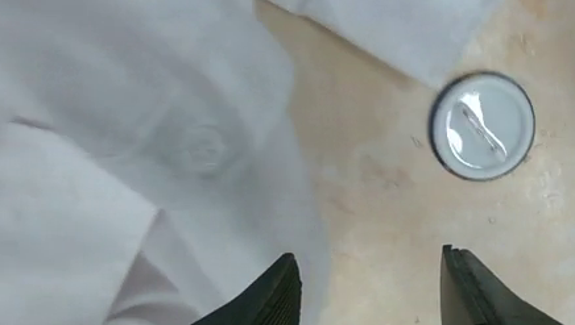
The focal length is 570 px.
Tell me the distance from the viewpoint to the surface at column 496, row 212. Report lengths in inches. around 8.9 inches
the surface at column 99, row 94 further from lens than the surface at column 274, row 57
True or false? false
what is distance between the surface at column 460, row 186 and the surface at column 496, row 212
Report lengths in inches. around 0.8 inches
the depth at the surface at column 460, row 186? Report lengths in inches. around 8.8 inches
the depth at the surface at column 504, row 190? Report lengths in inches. around 8.8 inches
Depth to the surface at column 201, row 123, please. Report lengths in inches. around 5.6 inches
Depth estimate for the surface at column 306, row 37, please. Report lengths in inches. around 8.5 inches
